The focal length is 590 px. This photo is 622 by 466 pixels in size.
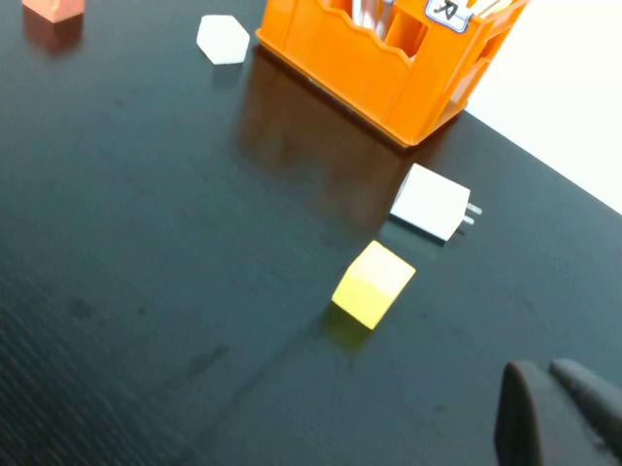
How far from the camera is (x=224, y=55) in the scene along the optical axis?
1.790ft

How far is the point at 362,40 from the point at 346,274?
255mm

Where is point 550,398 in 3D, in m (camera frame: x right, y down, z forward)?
(0.040, 0.025, 0.098)

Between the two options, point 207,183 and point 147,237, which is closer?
point 147,237

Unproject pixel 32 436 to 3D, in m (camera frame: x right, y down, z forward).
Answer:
(-0.131, 0.091, 0.282)

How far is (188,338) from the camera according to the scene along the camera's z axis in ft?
1.134

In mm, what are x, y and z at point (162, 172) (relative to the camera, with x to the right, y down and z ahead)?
(-106, -53, 429)

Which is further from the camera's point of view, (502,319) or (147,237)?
(502,319)

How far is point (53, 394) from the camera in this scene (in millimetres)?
299

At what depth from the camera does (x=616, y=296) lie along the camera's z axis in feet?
1.713

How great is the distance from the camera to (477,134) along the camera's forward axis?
630mm

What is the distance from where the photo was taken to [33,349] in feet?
1.018

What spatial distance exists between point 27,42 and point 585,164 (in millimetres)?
537

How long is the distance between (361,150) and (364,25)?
112 mm

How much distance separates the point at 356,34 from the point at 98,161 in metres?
0.261

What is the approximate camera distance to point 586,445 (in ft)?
0.280

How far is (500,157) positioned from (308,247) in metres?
0.285

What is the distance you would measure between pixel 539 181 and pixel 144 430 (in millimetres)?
473

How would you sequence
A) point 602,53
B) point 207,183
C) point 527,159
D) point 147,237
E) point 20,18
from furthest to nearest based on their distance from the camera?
point 527,159 → point 602,53 → point 20,18 → point 207,183 → point 147,237

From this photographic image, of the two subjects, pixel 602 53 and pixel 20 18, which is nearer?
pixel 20 18

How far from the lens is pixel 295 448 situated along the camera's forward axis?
325mm

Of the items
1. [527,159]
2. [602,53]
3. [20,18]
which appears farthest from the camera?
[527,159]

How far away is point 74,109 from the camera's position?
439mm
